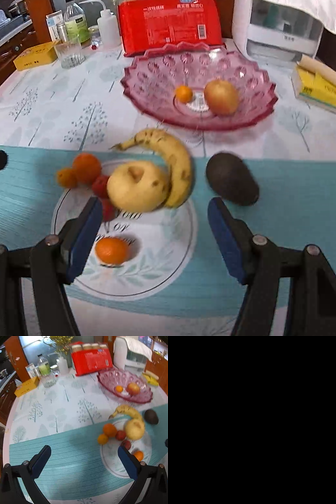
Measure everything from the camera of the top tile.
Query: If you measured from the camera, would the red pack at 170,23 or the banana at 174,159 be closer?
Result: The banana, I think.
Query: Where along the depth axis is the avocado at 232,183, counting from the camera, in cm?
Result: Estimated at 22.4 centimeters.
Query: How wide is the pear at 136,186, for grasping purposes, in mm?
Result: It measures about 76 millimeters.
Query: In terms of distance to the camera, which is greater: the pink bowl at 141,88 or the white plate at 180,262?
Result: Probably the pink bowl.
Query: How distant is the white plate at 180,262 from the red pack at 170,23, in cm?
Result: Somewhere around 52.7 centimeters.
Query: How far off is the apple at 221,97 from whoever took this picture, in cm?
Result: 30.4 centimeters or so.
